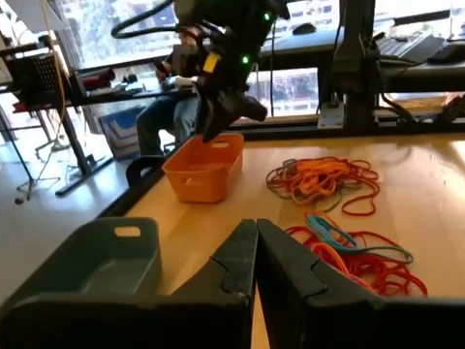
### Please indicate whether the gripper jaws are to the right or left of the orange basket at 194,175 in the image.
right

### Which side of the gripper jaws is the yellow tag at 213,57 on in the image, right or left?
left

### Using the orange basket at 194,175 as the origin, is the yellow tag at 213,57 up or down along the image's vertical axis?
up

### Say the robot moves its gripper 80 cm forward in the direction it's pointing. Would the fingertips end up past where they'd be level with the yellow tag at 213,57? (yes/no)
Yes

